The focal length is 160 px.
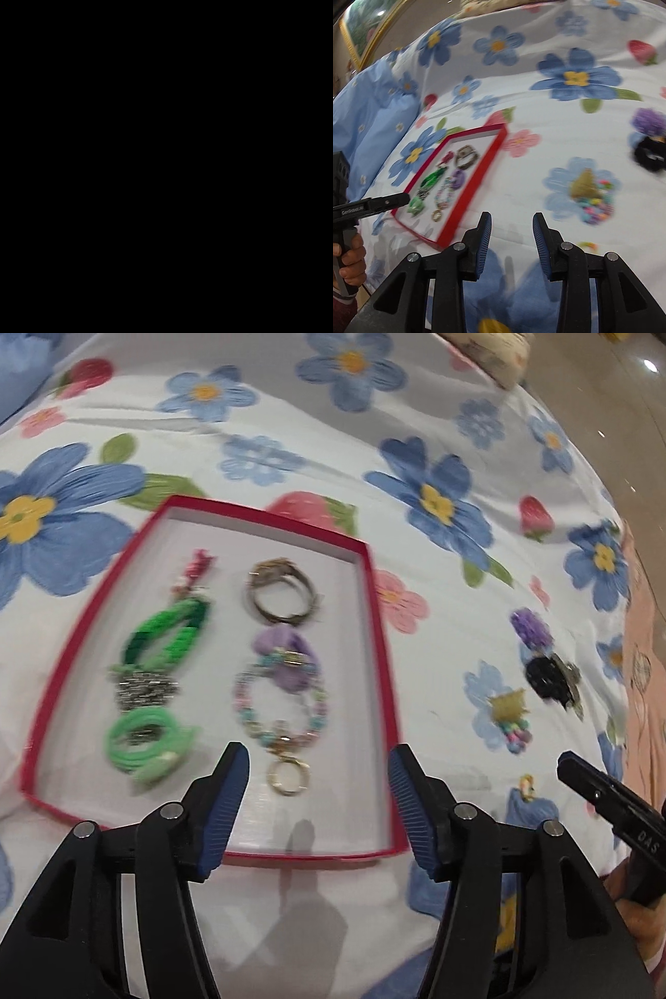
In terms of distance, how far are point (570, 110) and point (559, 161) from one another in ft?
0.503

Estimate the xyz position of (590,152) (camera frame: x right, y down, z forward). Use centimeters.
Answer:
(14.7, -2.4, 22.7)

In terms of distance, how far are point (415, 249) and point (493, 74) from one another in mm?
590

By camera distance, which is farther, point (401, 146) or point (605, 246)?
point (401, 146)

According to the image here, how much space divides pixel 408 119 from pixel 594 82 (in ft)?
2.711

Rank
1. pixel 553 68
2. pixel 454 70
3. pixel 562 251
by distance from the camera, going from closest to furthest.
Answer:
pixel 562 251 < pixel 553 68 < pixel 454 70

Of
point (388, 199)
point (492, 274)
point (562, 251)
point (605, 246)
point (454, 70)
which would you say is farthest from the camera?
point (454, 70)

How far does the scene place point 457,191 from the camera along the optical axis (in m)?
0.296

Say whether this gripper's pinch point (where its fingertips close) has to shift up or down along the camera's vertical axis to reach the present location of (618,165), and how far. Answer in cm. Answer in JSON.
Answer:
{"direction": "up", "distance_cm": 4.8}

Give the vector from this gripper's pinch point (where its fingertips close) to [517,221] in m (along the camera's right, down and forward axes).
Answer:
(0.015, 0.030, 0.076)

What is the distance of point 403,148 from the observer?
2.004 feet

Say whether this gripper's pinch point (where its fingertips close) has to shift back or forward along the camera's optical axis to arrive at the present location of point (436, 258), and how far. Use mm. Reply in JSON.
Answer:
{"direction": "back", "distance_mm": 57}

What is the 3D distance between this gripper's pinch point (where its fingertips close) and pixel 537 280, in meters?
0.080

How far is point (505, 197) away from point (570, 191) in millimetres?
98

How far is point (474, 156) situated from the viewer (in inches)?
13.45

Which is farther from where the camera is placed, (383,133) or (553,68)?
(383,133)

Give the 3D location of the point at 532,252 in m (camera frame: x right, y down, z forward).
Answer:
(0.037, 0.099, 0.160)

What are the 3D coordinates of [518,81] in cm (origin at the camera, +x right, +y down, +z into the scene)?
(6.1, -29.6, 48.8)

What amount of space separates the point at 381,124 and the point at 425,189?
599mm

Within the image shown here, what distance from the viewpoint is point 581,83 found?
1.225ft

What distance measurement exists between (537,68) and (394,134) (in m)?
0.699

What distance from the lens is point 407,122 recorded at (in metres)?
0.698

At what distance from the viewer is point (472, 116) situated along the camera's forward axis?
52.6cm

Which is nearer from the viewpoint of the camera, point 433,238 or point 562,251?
point 562,251

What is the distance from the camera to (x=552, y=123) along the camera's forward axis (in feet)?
1.033

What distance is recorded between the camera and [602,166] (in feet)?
0.660

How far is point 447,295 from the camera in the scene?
4.4 centimetres
